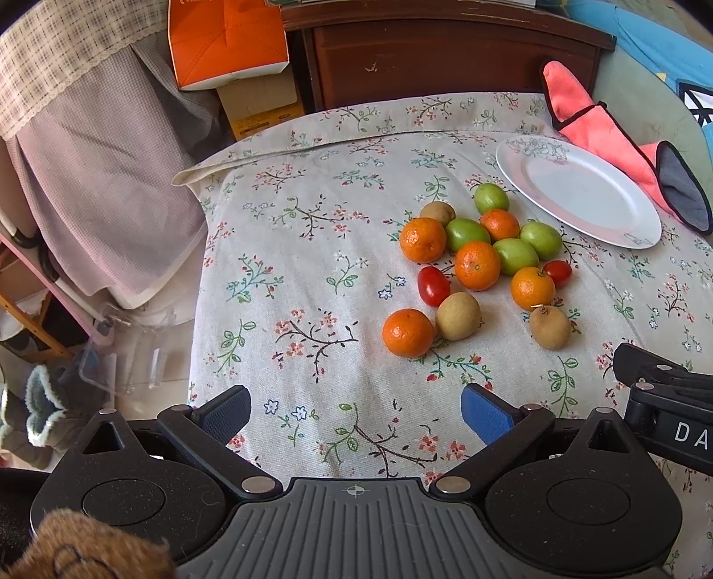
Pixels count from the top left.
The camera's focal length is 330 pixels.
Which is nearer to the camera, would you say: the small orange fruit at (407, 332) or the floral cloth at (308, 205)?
the small orange fruit
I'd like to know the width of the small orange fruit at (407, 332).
3.0 centimetres
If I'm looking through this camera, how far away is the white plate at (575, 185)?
28.6 centimetres
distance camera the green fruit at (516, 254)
21.2 centimetres
